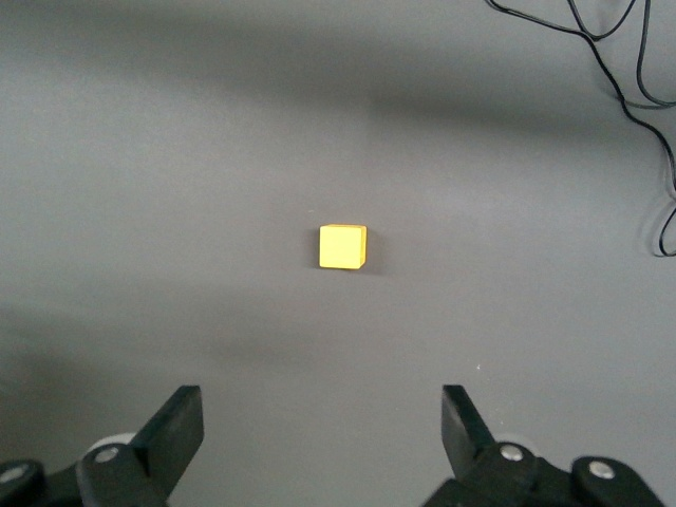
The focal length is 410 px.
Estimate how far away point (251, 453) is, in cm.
58.7
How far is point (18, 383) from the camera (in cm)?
59.8
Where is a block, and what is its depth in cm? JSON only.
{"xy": [341, 242], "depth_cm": 49.1}
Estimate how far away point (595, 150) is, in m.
0.51
